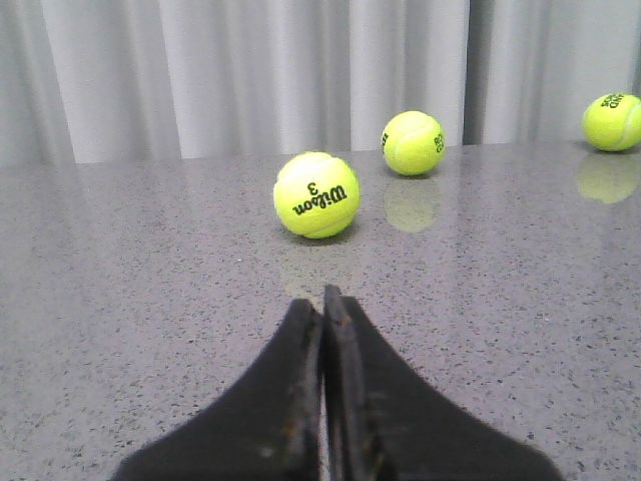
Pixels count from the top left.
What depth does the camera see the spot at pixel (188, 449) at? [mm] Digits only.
60

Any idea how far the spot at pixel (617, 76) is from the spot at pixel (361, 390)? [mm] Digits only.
693

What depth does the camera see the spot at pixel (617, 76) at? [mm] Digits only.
626

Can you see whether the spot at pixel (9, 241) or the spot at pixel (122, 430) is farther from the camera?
spot at pixel (9, 241)

